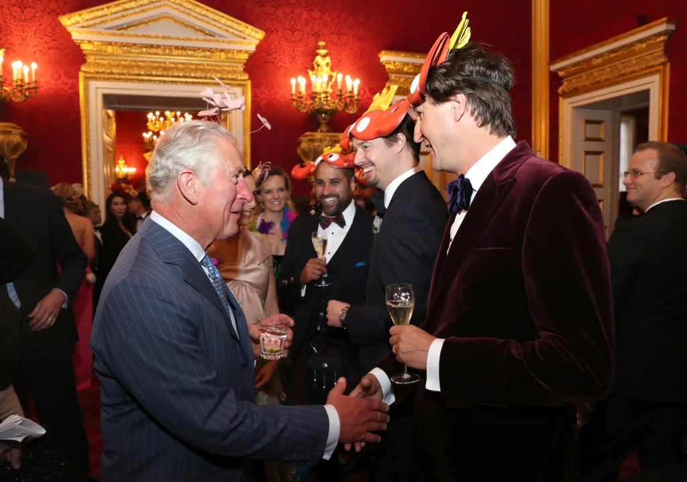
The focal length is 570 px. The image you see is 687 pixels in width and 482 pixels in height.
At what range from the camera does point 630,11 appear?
712 centimetres

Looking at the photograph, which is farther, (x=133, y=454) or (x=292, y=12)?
(x=292, y=12)

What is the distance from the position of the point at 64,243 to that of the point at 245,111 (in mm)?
4661

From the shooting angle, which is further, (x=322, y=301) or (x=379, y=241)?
(x=322, y=301)

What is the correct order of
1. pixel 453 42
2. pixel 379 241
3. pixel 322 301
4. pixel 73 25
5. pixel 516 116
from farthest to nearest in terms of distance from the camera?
pixel 516 116 > pixel 73 25 > pixel 322 301 > pixel 379 241 > pixel 453 42

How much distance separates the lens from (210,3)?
24.0 ft

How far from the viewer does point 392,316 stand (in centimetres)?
180

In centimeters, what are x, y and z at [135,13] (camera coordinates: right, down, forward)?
(-248, -271, 684)

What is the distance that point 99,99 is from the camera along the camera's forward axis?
6.93m

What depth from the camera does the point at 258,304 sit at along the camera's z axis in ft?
10.2

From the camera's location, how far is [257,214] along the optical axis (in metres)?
4.67

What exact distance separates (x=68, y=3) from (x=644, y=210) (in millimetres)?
6739

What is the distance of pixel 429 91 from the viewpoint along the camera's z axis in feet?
5.23

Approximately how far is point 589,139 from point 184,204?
7.85 m

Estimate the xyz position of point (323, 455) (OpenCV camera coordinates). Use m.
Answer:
(-0.05, 0.54, 1.45)

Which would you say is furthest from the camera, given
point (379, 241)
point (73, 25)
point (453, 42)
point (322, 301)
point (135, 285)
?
point (73, 25)

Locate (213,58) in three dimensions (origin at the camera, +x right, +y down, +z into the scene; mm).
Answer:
(-1636, -2299, 7227)

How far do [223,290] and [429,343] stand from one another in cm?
60

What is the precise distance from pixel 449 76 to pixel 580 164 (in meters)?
7.28

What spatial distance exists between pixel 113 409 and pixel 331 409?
0.55 metres

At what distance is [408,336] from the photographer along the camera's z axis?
1.53m

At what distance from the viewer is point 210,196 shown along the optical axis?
4.87ft

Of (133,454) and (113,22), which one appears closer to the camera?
(133,454)
